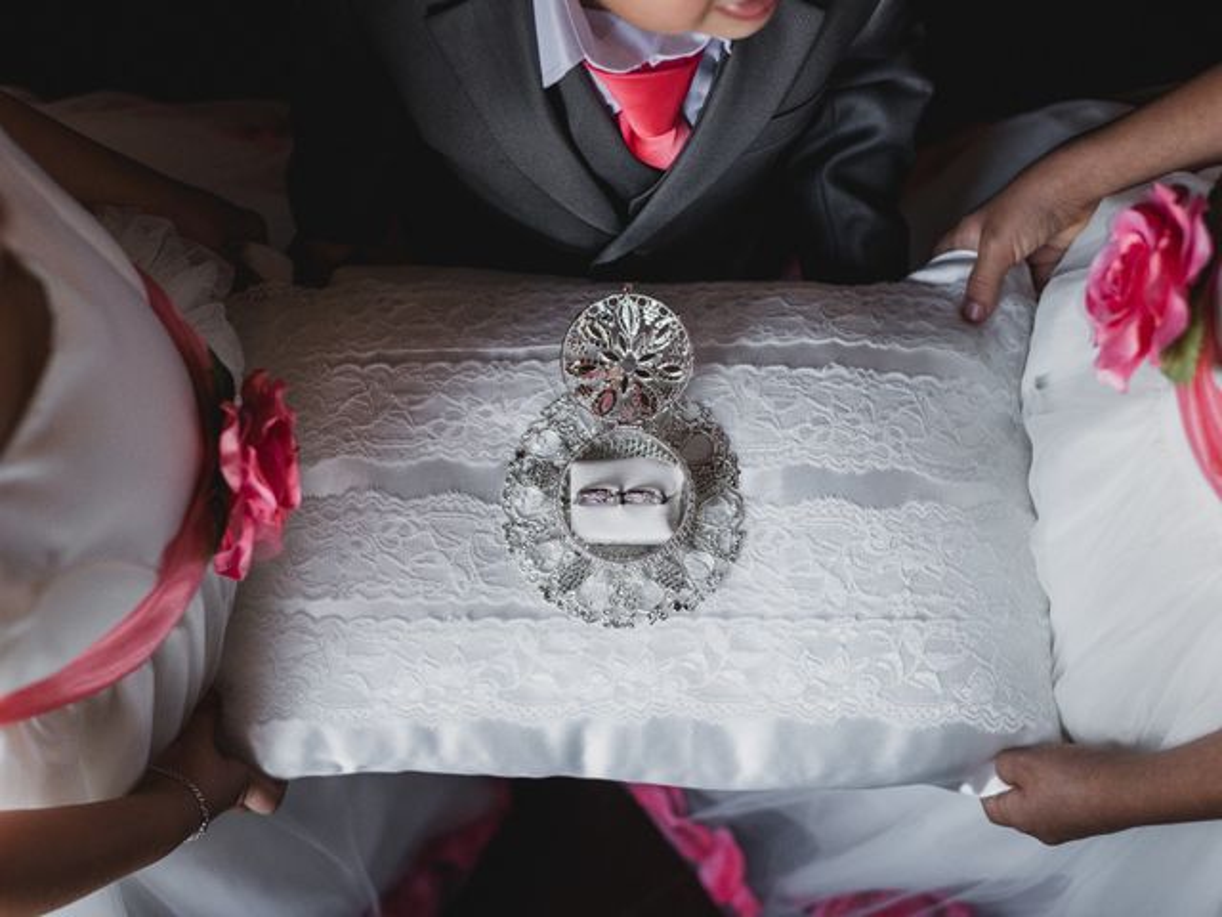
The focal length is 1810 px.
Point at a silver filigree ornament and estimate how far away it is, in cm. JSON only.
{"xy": [625, 436], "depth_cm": 89.2}
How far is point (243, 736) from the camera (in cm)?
88.9
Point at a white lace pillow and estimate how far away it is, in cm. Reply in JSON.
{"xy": [713, 688], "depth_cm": 87.8}
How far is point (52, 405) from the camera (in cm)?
72.3
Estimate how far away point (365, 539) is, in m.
0.876
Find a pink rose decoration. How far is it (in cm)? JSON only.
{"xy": [256, 474], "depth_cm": 79.5}
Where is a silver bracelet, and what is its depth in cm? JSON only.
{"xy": [193, 793], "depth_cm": 85.2}
